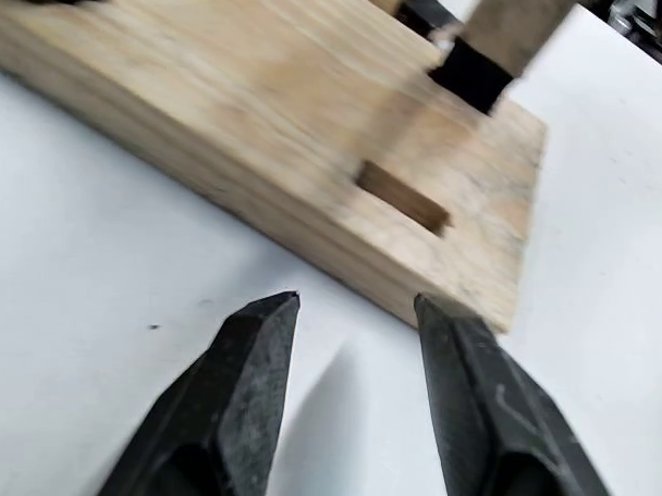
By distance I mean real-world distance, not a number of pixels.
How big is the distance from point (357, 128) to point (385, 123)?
0.016 meters

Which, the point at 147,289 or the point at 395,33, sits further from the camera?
the point at 395,33

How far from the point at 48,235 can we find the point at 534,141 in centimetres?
21.5

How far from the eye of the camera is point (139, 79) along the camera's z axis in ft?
0.376

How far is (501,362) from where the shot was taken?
6.0 cm

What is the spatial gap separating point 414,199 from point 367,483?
97 millimetres

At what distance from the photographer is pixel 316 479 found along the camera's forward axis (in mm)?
87

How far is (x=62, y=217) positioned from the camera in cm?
10.2

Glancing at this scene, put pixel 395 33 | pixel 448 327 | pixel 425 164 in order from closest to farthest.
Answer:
pixel 448 327
pixel 425 164
pixel 395 33

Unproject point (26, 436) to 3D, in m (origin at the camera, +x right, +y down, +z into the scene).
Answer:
(-0.070, 0.043, 0.075)

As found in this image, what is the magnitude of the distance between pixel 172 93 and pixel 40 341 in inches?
3.28

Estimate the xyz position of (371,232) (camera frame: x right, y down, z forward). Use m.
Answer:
(0.014, -0.005, 0.111)

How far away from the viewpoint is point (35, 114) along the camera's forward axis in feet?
0.386

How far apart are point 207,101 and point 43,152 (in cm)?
5.3

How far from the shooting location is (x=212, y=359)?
0.062 metres

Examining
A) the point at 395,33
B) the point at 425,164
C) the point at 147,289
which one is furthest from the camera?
the point at 395,33

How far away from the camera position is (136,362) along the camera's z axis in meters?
0.089

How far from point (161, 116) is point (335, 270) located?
2.97 inches

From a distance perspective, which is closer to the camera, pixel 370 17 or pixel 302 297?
pixel 302 297

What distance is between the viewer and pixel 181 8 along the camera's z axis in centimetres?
14.0

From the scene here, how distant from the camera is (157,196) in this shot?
11.6 centimetres

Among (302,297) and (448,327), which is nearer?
(448,327)

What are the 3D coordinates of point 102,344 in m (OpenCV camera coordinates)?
(-0.060, 0.026, 0.089)
